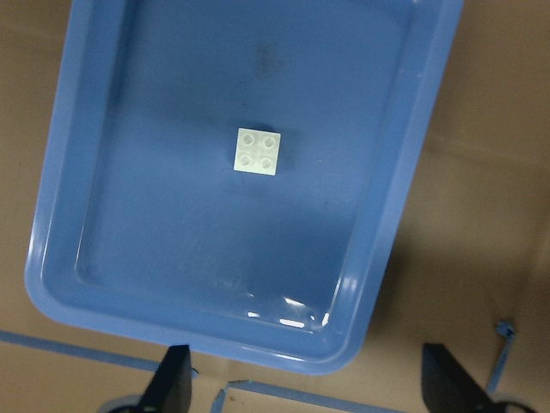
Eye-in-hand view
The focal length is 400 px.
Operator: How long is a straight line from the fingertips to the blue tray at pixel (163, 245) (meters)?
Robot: 0.238
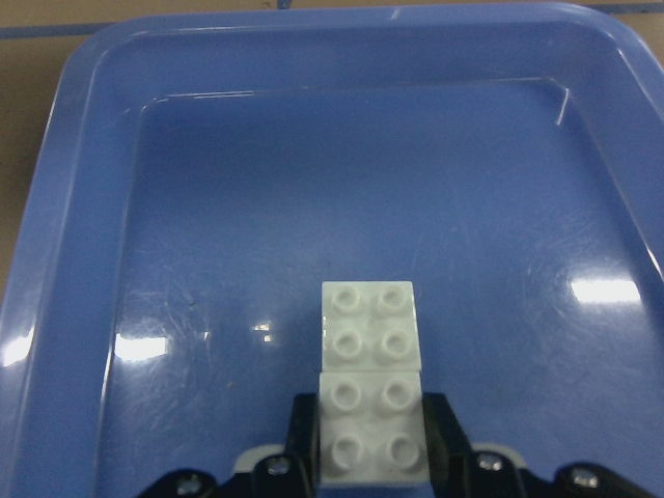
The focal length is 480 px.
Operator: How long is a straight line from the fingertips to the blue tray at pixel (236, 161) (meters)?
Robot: 0.131
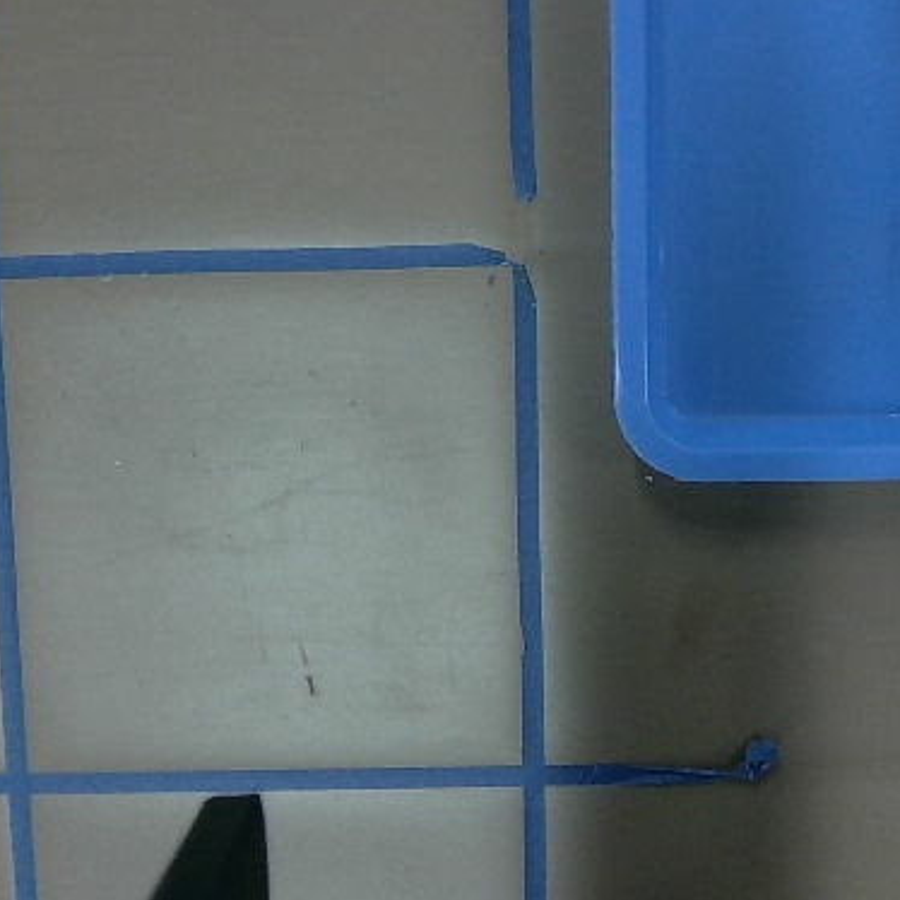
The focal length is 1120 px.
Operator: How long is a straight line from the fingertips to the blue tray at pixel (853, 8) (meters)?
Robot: 0.414
